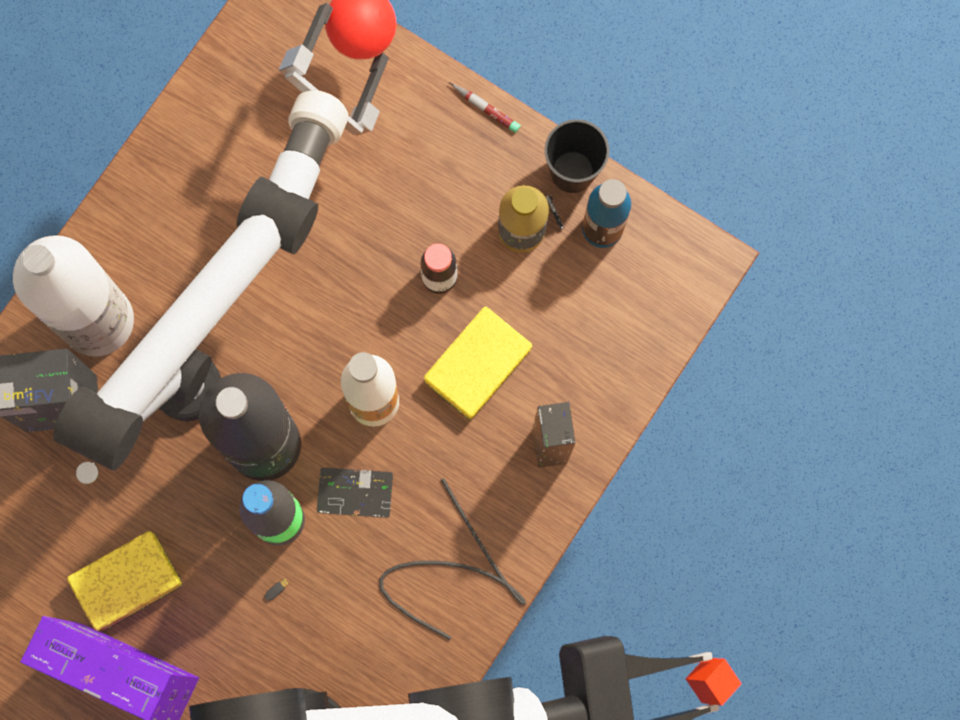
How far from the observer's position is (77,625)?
6.767 feet

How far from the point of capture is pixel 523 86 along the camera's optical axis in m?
2.931

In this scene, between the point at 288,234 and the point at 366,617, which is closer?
the point at 288,234

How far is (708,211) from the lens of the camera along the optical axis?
2.896m

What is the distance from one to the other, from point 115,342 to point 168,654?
14.51 inches

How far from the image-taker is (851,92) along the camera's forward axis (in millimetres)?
2933

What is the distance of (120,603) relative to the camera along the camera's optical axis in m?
2.115

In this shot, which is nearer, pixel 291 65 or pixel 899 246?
pixel 291 65

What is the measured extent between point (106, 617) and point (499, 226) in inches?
25.22

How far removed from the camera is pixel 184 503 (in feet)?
7.129

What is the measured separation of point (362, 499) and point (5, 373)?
17.11 inches

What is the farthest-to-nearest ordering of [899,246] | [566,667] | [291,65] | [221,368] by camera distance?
[899,246], [221,368], [291,65], [566,667]

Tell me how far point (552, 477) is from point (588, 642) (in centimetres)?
33.4

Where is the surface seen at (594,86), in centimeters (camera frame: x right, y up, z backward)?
(18.1, 43.2, -293.2)

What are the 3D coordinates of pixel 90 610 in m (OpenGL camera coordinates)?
(-0.444, -0.285, -2.113)

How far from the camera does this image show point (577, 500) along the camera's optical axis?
2177mm

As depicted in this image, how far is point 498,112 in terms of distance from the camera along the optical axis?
2.251 meters

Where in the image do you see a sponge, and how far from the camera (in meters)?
(477, 363), 2.174 meters

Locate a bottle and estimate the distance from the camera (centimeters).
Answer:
(606, 214), 210.8 centimeters
